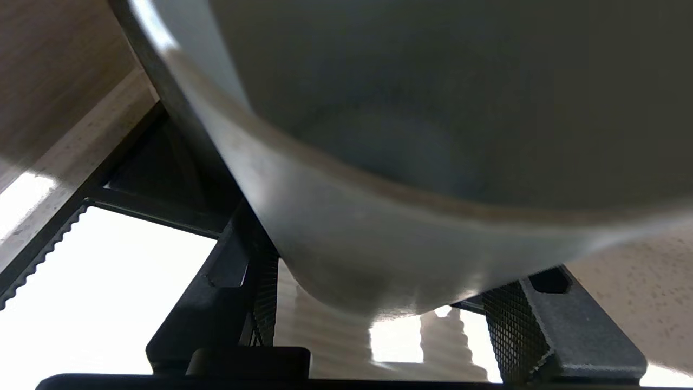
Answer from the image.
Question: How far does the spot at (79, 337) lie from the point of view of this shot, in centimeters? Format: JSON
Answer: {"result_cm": 12.7}

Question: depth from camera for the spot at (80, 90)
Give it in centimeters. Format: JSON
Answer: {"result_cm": 21.5}

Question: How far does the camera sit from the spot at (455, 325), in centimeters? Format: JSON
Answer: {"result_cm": 15.8}

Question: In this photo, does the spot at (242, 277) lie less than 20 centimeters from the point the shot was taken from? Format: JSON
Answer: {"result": true}

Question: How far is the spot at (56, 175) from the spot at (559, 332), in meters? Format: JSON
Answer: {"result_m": 0.250}

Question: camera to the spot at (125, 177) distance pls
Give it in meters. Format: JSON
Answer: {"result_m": 0.168}

